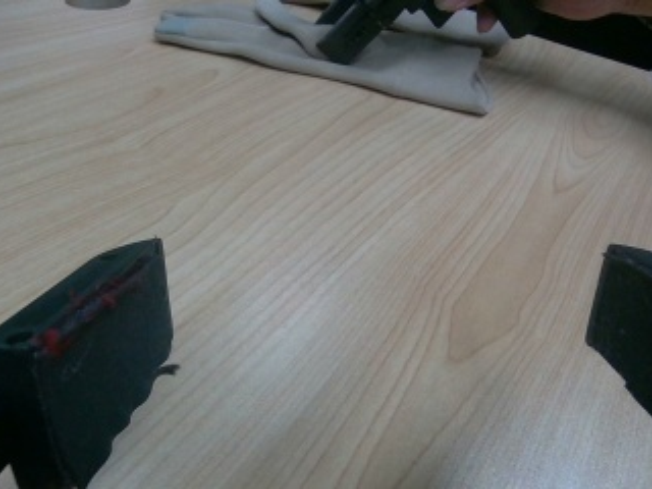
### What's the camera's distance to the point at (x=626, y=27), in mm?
377 millimeters

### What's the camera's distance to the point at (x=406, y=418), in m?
0.132 meters

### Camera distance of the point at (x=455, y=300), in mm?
168 millimeters

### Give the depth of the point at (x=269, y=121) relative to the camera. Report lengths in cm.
25.4 centimeters

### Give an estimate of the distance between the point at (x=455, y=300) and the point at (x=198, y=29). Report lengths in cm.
26.6 centimeters

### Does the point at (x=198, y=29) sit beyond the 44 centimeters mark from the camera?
no

